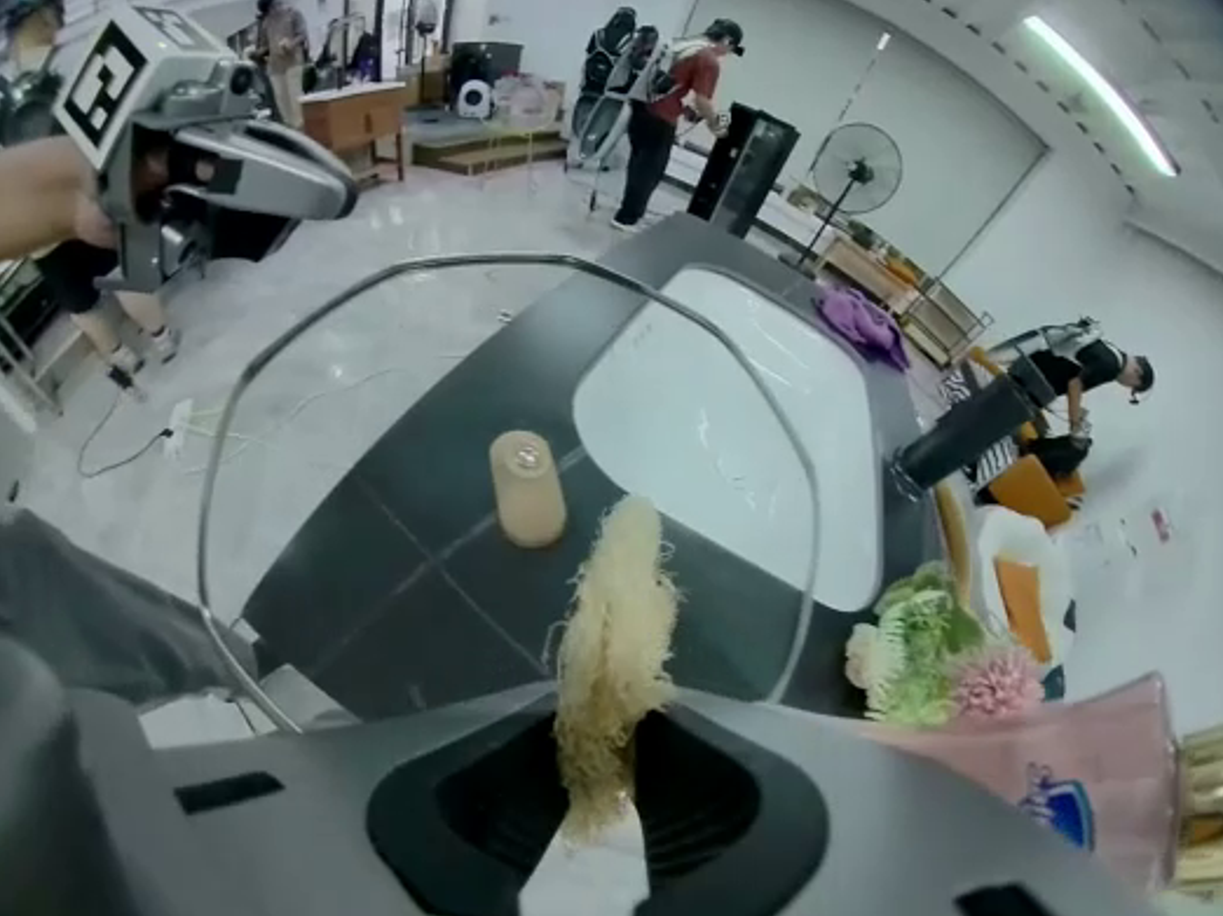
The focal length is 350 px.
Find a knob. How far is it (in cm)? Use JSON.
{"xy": [525, 490], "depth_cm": 18.4}
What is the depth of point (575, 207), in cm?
219.5
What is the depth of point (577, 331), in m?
0.291
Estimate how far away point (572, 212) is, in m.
2.144
